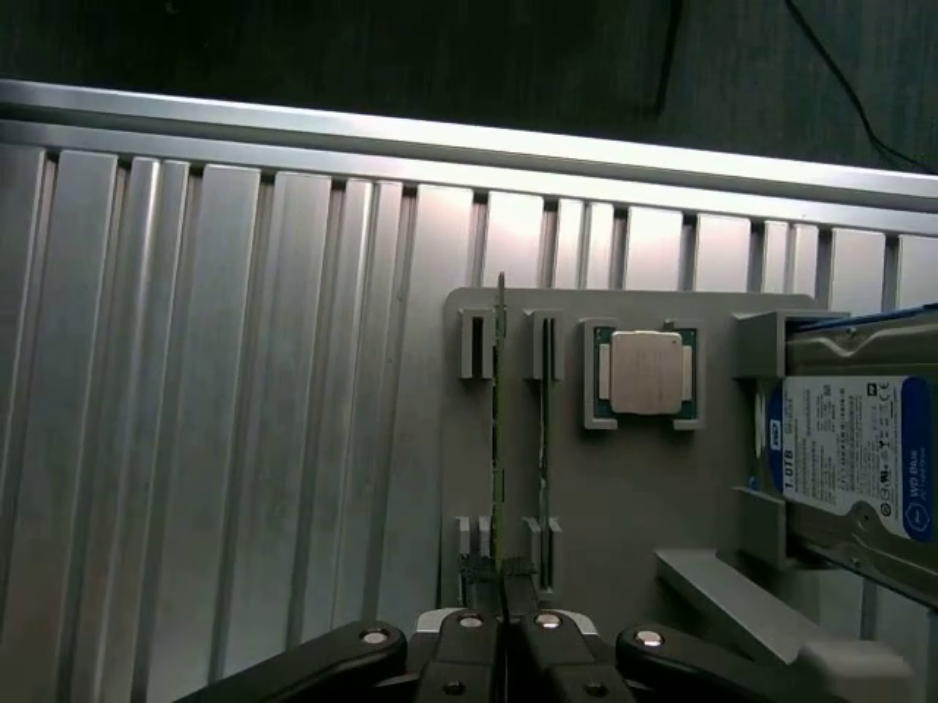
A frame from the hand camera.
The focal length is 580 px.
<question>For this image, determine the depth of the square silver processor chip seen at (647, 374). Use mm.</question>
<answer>302 mm</answer>
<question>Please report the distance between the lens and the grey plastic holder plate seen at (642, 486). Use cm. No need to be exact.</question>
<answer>31 cm</answer>
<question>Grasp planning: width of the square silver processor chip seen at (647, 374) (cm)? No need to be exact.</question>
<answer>4 cm</answer>
